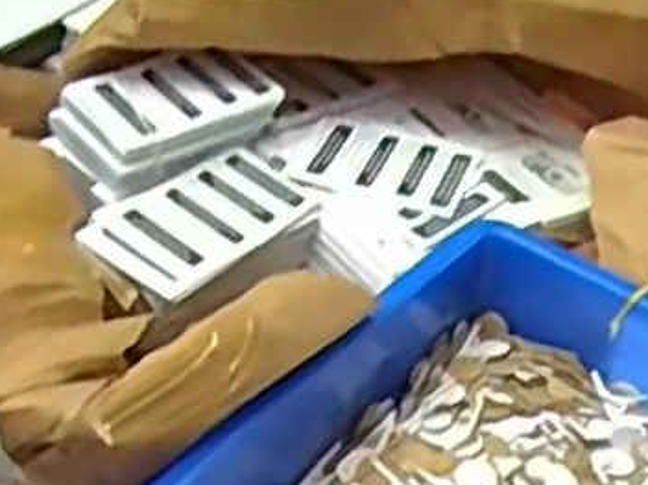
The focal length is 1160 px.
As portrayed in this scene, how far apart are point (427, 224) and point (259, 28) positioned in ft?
0.471

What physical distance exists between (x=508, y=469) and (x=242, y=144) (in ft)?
0.801

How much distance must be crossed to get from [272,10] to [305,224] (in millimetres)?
117

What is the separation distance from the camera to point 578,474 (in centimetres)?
55.5

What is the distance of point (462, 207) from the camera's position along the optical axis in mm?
648

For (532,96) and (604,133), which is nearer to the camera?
(604,133)

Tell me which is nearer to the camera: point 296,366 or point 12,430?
point 12,430

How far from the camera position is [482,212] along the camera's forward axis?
0.643 metres

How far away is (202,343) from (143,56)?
246 mm

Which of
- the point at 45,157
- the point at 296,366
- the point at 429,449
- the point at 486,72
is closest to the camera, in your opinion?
the point at 296,366

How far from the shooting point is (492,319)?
64.8 cm

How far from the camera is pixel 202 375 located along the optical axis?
0.477 meters

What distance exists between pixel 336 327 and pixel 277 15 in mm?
204

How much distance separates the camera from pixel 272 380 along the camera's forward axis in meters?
0.503

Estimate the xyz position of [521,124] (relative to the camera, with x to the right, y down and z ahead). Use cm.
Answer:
(12.3, -7.3, 72.5)

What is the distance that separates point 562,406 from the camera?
591 mm

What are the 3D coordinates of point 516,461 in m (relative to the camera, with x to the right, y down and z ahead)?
(0.094, 0.108, 0.562)

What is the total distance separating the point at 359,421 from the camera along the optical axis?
0.580 m

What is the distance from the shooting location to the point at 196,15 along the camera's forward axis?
659 millimetres

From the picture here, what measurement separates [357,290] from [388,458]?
0.304 ft

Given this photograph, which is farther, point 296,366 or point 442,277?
point 442,277

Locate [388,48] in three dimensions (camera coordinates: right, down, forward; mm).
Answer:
(37, -111, 673)

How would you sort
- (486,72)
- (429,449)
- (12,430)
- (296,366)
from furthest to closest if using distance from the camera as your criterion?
(486,72), (429,449), (296,366), (12,430)
